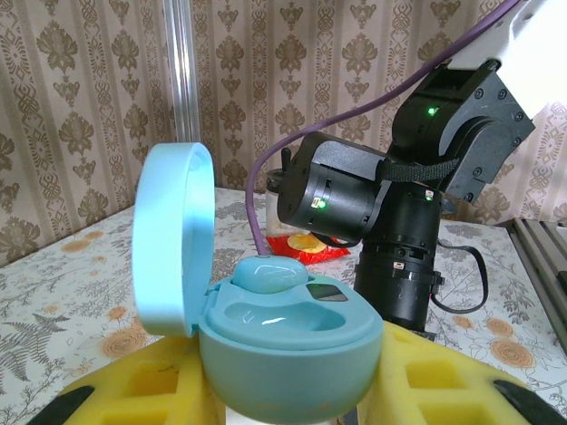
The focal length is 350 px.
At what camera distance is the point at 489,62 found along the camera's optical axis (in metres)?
0.226

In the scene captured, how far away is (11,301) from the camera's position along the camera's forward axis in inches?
16.95

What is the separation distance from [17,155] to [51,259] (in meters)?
0.161

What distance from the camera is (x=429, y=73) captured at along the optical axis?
27.7 centimetres

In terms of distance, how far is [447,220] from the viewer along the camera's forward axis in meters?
0.668

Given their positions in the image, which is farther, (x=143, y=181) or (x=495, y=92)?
(x=495, y=92)

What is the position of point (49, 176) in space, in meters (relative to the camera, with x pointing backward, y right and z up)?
(-0.569, -0.379, 0.059)

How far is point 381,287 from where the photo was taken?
25.2 centimetres

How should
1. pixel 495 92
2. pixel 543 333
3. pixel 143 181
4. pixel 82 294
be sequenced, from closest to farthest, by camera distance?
pixel 143 181 → pixel 495 92 → pixel 543 333 → pixel 82 294

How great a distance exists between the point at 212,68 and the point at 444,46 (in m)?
0.481

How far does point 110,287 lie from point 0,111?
293 millimetres

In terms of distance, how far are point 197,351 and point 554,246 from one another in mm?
675

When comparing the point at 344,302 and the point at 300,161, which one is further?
the point at 300,161

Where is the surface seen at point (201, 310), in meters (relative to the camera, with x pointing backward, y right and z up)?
(-0.075, -0.017, -0.021)

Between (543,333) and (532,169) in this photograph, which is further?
(532,169)

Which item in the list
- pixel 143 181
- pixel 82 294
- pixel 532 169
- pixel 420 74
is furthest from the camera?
pixel 532 169

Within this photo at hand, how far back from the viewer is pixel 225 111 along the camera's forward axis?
825 millimetres

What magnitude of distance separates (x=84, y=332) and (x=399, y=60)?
2.168 ft

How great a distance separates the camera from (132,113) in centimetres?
71.7

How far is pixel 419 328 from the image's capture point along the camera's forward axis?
0.247 m

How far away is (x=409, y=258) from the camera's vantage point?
0.825 feet

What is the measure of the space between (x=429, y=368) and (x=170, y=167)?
61mm

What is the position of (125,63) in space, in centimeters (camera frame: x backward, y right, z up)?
(-68.0, -30.4, 28.7)
